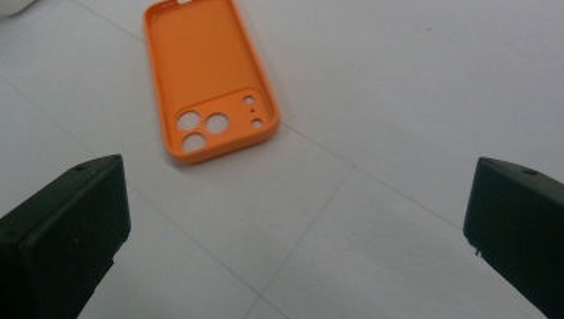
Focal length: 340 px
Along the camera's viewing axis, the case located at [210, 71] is 25 centimetres out.
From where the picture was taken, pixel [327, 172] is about 21 centimetres away.
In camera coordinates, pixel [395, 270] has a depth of 18 centimetres.
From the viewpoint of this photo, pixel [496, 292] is 18 centimetres away.
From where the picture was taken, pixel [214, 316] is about 18 centimetres away.
